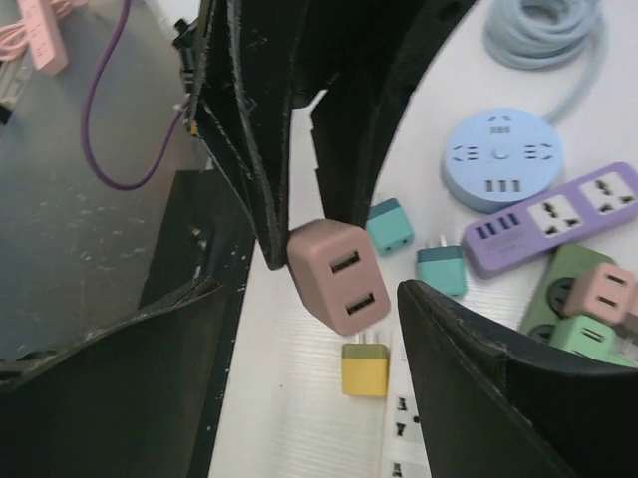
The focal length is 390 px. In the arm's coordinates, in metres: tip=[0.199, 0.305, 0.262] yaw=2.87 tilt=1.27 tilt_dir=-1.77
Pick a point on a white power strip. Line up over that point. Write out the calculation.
White power strip: pixel (404, 458)
Where the gripper would land: (309, 284)
Offset right in the picture ≈ 0.021 m
Offset up in the picture ≈ -0.087 m
Picture right, in the arm's axes = (cos(yaw), sin(yaw)) = (cos(2.87), sin(2.87)) = (-0.963, 0.268)
Picture up, in the arm's axes = (-sin(yaw), cos(yaw)) = (-0.268, -0.963)
Move = offset right × picture right + offset up × picture up = 0.021 × (-0.963, 0.268) + (-0.087) × (-0.268, -0.963) = (0.003, 0.089) m
Target = tip + move = (0.199, 0.305) + (0.003, 0.089) = (0.202, 0.394) m
Length of the move = √(0.003² + 0.089²) = 0.089 m
Already lined up (within 0.02 m)? 0.089 ≥ 0.02, so no
